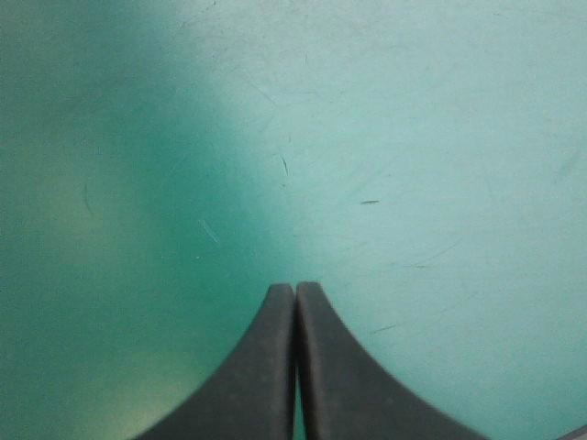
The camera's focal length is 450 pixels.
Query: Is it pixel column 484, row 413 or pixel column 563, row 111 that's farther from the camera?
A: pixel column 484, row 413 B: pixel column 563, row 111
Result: B
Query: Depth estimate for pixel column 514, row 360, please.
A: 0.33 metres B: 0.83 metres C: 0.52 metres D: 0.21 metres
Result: D
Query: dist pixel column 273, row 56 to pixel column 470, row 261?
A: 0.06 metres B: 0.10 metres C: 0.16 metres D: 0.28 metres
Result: C
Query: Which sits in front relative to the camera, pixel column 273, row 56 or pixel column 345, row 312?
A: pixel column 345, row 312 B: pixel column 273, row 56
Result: A
